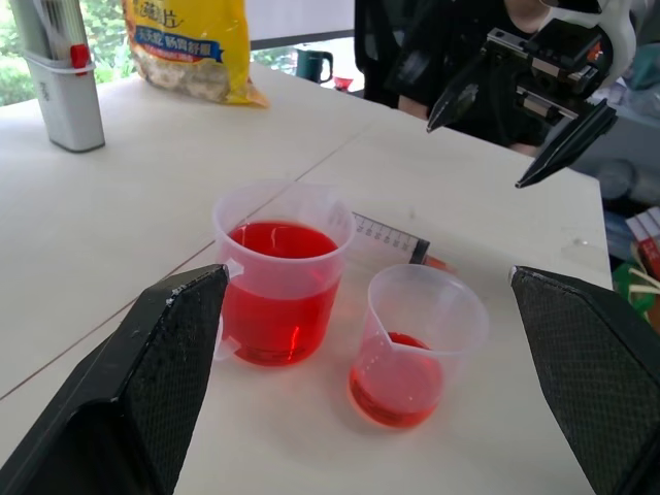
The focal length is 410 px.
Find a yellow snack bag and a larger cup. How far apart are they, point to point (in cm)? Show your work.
Yellow snack bag: at (189, 43), depth ≈ 56.7 cm
Larger cup: at (278, 301), depth ≈ 25.2 cm
Offset across the image ≈ 36.5 cm
Depth offset = 56.7 - 25.2 = 31.5 cm
Straight-line distance = √(offset across the image² + depth offset²) = √(36.5² + 31.5²) = 48.2 cm
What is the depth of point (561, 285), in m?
0.080
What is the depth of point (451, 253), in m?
0.431
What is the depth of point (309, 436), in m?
0.264
